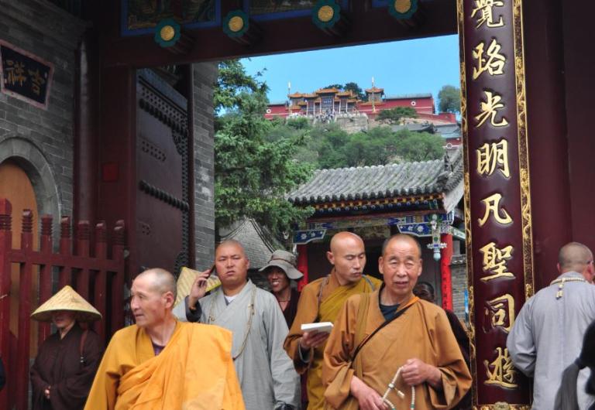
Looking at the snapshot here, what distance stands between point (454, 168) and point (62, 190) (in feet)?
47.5

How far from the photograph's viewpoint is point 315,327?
197 inches

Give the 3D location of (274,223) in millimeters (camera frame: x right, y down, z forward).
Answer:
(-424, 338, 18281)

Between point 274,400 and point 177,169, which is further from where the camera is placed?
point 177,169

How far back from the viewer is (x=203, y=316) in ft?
20.6

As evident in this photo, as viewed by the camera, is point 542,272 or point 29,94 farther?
point 29,94

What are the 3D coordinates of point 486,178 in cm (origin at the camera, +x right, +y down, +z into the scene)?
(114, -16, 598)

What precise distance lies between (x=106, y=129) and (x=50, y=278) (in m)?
2.24

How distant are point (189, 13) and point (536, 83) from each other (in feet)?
12.6

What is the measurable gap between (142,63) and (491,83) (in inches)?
159

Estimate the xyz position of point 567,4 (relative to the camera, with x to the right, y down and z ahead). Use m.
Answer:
(1.96, -1.46, 7.16)

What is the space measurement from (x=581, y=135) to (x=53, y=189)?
4.44 m

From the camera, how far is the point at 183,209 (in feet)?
33.3

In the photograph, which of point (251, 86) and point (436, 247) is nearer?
point (251, 86)

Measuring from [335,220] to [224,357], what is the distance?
17.2 m

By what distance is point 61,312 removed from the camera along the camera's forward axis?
22.5 ft

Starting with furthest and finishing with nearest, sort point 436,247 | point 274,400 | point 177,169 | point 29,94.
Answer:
point 436,247 > point 177,169 > point 29,94 > point 274,400

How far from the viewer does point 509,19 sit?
6.08 meters

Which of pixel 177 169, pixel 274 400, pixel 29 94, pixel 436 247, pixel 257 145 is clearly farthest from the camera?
pixel 436 247

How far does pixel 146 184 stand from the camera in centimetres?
916

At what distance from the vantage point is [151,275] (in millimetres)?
5105

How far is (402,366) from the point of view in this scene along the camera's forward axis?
473cm

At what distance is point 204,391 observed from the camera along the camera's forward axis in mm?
4871
